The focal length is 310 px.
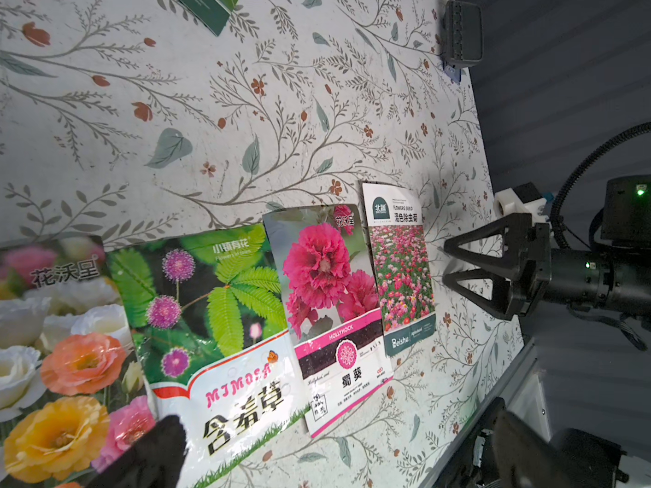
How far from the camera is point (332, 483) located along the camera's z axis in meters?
0.258

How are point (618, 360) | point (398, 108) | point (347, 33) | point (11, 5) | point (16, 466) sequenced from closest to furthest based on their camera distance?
1. point (16, 466)
2. point (11, 5)
3. point (347, 33)
4. point (398, 108)
5. point (618, 360)

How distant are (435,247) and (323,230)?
202 millimetres

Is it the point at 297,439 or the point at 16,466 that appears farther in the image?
the point at 297,439

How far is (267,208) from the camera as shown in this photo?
25.5 cm

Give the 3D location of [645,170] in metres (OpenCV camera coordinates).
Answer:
(0.499, -0.107, 0.473)

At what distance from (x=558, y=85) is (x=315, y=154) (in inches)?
20.29

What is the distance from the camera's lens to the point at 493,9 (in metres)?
0.599

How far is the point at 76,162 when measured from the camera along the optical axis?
17.8 centimetres

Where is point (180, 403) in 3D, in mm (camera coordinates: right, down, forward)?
(-89, 93, 191)

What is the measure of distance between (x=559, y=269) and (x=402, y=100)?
26.4cm

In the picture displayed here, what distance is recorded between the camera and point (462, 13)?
50.1cm

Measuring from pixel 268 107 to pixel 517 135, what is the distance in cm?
53.9

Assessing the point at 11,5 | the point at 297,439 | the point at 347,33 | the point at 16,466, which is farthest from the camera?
the point at 347,33

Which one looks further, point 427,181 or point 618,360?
point 618,360

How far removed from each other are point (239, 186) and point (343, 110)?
6.09 inches

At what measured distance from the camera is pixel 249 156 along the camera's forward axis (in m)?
0.251

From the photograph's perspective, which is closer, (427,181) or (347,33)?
(347,33)

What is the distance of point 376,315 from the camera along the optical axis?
320 millimetres

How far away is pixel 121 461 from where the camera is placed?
7.4cm

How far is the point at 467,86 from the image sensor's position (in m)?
0.568

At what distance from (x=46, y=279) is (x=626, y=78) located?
0.733 m

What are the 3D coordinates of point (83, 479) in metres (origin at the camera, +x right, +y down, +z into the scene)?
(-0.124, 0.113, 0.158)
